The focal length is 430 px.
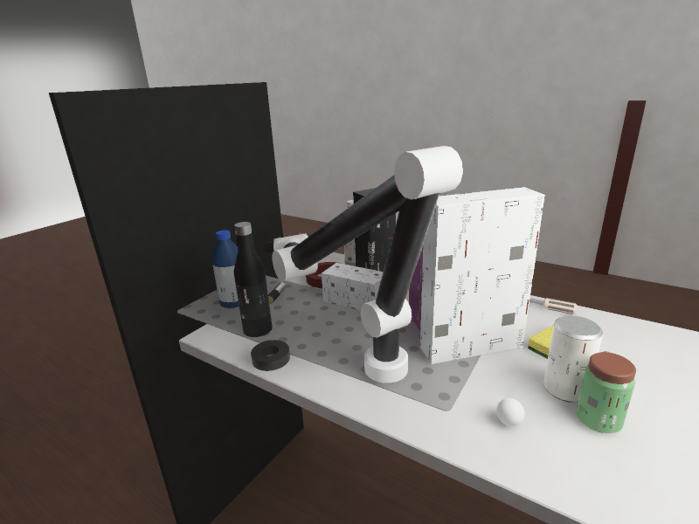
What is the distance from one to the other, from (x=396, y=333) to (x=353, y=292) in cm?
25.0

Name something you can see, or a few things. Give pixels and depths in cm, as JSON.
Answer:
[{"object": "box", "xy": [479, 272], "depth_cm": 71.4}, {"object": "bottle", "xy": [225, 269], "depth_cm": 94.7}]

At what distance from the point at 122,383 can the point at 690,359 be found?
6.980 ft

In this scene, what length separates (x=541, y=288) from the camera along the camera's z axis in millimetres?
2716

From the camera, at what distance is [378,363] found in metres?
0.718

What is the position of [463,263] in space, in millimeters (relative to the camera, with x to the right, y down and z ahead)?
(186, 2, 699)

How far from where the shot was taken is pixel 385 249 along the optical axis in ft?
3.323

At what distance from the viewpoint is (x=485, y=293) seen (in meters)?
0.733

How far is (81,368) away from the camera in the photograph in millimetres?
2133

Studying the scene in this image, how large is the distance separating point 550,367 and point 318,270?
0.626 meters

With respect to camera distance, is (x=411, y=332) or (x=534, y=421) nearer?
(x=534, y=421)

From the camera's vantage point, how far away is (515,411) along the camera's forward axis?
609mm

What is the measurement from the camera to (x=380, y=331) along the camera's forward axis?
0.676 m

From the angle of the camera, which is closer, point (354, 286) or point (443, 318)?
point (443, 318)

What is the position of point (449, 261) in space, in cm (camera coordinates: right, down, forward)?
(16.2, -0.1, 69.2)

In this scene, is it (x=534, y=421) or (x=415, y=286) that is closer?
(x=534, y=421)

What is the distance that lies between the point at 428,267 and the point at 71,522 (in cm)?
148.0

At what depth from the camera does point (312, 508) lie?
4.568ft
